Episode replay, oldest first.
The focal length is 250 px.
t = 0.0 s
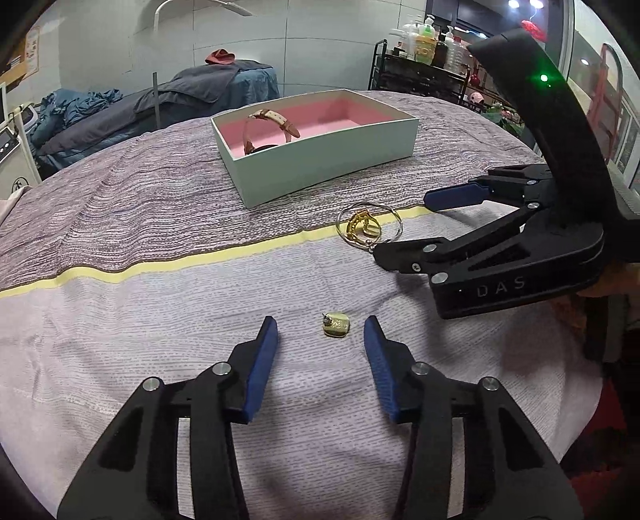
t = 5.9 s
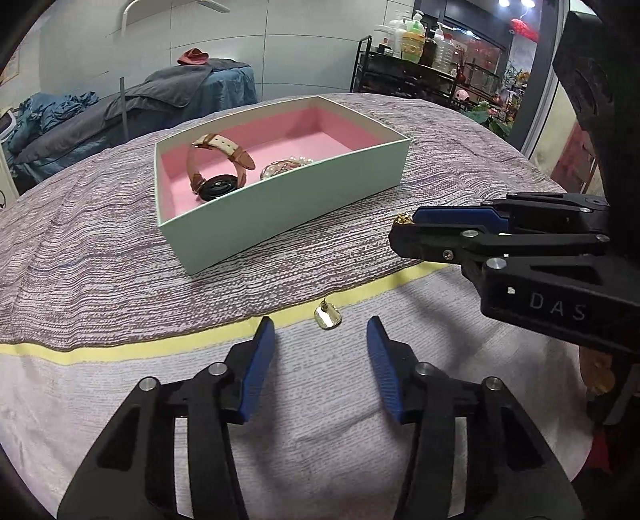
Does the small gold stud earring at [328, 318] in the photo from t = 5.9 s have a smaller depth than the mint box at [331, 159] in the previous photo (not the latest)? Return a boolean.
true
